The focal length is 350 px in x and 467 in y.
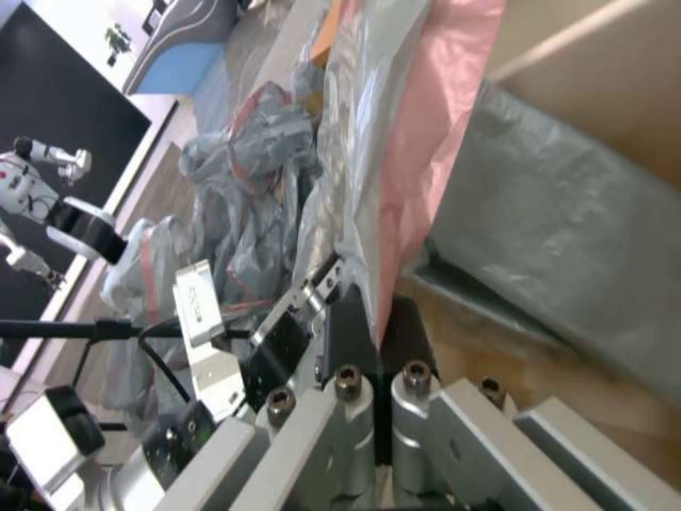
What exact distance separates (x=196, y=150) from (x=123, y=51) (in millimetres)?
5311

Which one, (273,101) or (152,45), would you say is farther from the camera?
(152,45)

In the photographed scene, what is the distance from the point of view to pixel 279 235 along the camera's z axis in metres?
0.969

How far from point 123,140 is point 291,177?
5.462 m

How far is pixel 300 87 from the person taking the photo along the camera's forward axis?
46.24 inches

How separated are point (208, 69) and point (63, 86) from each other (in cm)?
196.0

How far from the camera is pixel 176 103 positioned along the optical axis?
219.41 inches

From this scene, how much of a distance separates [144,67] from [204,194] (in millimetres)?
5039

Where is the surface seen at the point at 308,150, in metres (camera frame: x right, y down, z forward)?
(-0.094, -0.228, 0.981)

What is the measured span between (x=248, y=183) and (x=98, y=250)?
1689 mm

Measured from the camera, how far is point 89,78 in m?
4.944

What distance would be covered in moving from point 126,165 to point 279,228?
17.798 feet

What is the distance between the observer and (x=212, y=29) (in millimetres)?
4951

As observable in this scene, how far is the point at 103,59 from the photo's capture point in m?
4.995

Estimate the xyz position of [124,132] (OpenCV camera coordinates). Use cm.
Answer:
(-330.8, -143.3, 524.4)

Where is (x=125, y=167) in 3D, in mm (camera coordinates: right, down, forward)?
(-3324, -1036, 5291)

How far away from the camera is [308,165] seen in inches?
38.69

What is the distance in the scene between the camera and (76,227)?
7.078 ft

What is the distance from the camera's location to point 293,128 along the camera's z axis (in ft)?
3.214

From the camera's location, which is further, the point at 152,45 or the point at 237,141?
the point at 152,45
